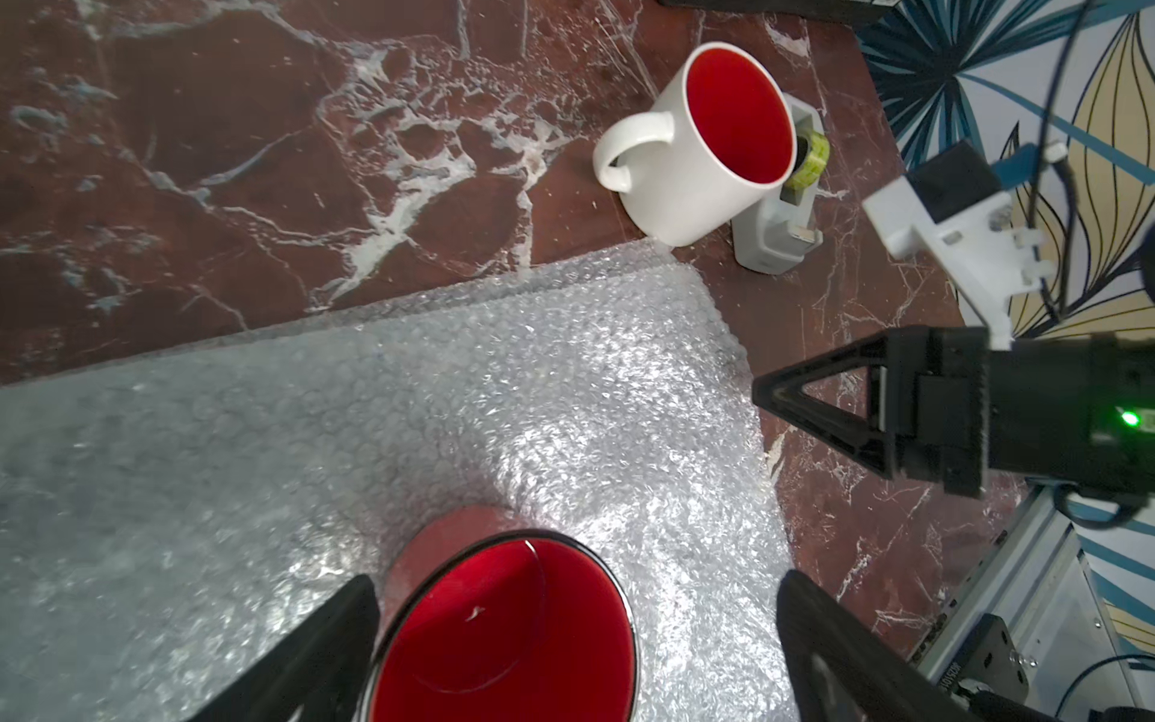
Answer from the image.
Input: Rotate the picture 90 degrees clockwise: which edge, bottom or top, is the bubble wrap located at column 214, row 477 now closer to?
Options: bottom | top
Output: top
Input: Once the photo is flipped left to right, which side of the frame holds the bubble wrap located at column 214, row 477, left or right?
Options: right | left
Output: right
